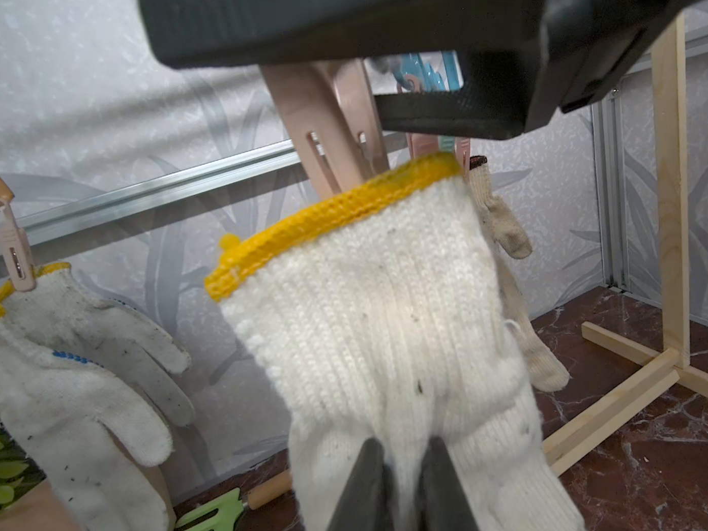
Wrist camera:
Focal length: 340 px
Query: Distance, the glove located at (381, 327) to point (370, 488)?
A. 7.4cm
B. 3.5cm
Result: B
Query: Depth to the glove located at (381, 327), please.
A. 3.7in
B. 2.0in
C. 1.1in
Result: A
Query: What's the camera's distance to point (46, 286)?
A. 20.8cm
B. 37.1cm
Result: B
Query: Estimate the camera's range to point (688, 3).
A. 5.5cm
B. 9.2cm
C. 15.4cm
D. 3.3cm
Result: A
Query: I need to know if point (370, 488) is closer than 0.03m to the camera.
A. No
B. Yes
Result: A
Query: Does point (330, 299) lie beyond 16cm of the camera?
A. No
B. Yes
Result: A
